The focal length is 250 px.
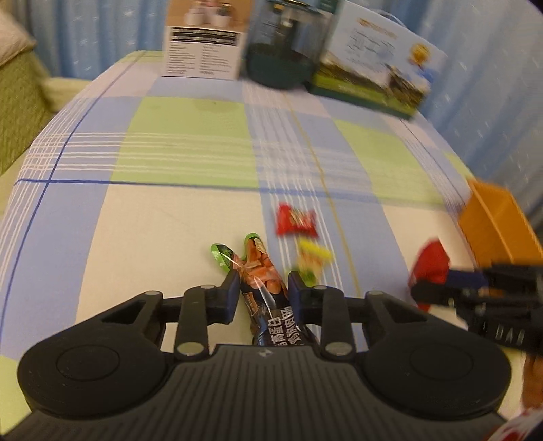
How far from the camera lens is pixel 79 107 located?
0.879 feet

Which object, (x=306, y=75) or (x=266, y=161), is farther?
(x=306, y=75)

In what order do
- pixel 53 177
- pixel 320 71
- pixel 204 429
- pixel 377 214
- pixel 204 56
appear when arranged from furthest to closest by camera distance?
pixel 320 71
pixel 204 56
pixel 377 214
pixel 53 177
pixel 204 429

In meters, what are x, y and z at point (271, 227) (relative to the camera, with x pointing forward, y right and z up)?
(0.223, 0.005, -0.010)

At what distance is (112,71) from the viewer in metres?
0.35

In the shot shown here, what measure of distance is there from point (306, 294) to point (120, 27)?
3.143 ft

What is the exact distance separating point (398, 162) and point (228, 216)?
0.29 meters

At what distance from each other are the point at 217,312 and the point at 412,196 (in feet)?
1.04

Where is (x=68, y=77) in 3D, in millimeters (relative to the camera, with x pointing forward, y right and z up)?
(707, -831, 583)

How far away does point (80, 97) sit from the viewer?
0.28m

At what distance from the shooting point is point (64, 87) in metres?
0.63

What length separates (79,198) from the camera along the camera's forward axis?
0.19m

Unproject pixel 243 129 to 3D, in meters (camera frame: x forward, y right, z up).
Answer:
(0.305, -0.027, 0.107)

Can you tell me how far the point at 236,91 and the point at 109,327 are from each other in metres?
0.39

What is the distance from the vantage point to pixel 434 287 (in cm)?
15.5

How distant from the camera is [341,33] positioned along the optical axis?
34.3 centimetres

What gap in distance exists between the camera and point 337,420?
3.7cm

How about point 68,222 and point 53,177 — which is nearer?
point 68,222

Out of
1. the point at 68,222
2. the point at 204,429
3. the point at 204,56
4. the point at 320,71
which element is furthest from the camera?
the point at 320,71

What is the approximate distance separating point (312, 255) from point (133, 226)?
14.9 cm

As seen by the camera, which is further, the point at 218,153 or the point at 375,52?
the point at 375,52

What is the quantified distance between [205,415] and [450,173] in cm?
53.8

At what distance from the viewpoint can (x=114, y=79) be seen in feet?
1.09
